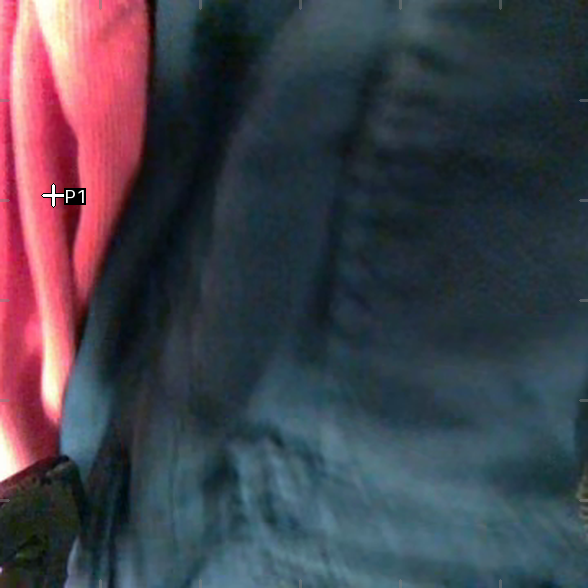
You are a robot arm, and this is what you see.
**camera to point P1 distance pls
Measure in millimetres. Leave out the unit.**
84

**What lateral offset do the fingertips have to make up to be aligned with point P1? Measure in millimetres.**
left 44

